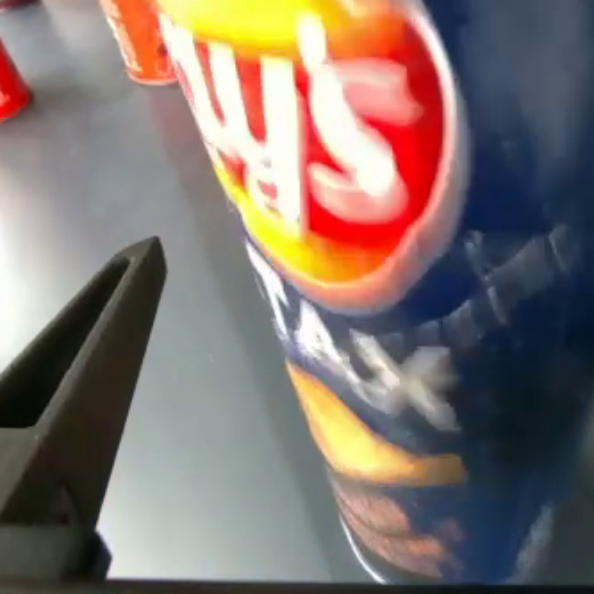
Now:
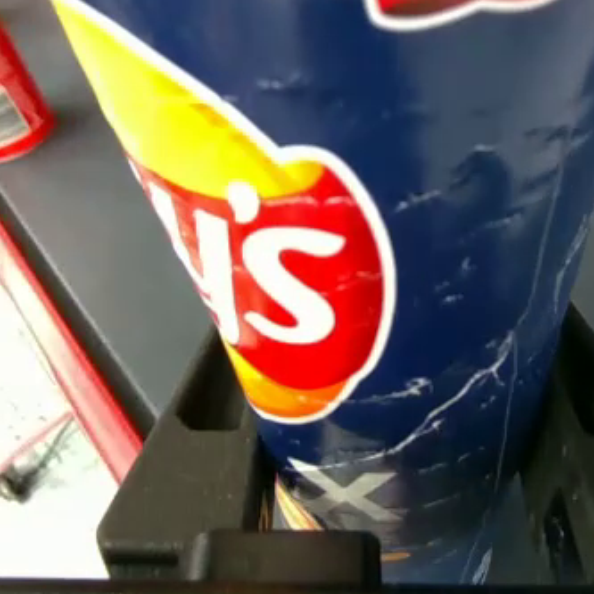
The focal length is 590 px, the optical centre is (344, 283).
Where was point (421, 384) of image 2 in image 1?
on the gripper
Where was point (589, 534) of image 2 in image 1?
on the gripper
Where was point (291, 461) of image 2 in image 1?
on the gripper
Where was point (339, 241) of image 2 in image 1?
moved
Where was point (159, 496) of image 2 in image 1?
on the gripper
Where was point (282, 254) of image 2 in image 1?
moved
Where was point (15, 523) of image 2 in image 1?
hidden
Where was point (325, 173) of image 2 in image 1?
moved
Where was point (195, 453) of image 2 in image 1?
on the gripper
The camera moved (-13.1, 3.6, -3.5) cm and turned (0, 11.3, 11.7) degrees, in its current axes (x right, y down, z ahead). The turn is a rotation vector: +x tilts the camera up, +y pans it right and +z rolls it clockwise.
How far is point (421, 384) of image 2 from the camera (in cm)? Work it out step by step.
Same point in image 1: it moves with the camera, so can't triangulate
Estimated depth ~ 6.9 cm
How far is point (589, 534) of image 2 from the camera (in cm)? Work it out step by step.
Same point in image 1: it moves with the camera, so can't triangulate
Estimated depth ~ 7.4 cm
